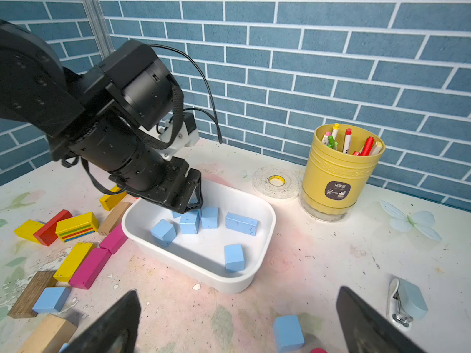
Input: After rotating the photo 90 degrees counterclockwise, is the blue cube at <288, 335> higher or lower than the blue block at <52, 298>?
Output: Higher.
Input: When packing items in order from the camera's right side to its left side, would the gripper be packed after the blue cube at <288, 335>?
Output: Yes.
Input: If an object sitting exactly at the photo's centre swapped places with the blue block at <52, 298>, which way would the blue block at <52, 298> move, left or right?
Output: Right.
